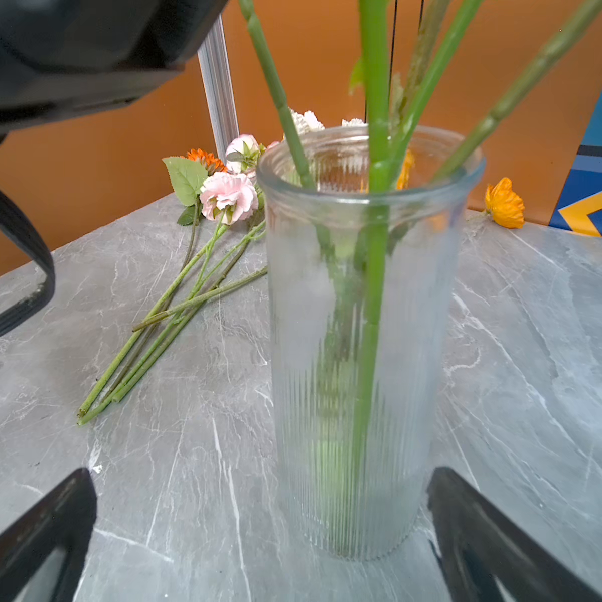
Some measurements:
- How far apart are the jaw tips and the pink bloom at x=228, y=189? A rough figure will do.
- About 40 centimeters.
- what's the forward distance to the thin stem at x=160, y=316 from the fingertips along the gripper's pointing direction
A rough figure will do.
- About 25 centimeters.
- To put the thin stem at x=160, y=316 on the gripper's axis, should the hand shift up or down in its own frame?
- Down.
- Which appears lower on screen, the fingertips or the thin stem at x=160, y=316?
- The fingertips.
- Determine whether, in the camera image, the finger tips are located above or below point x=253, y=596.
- Above.
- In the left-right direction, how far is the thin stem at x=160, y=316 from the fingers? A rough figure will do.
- Left: 10 centimeters.
